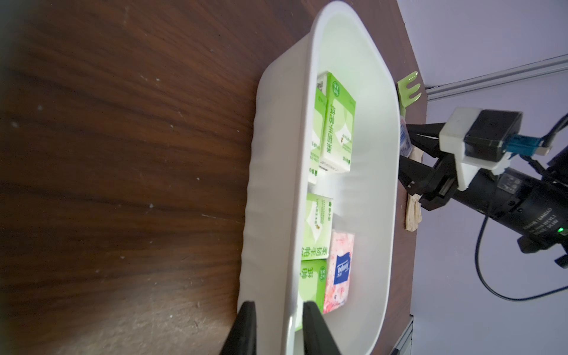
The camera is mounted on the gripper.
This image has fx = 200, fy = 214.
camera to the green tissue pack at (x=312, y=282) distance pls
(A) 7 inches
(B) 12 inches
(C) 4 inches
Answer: (A) 7 inches
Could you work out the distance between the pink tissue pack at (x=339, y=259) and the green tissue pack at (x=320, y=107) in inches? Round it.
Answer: 5 inches.
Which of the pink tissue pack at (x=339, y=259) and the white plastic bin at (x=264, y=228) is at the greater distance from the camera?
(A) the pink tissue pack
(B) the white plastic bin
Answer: (A) the pink tissue pack
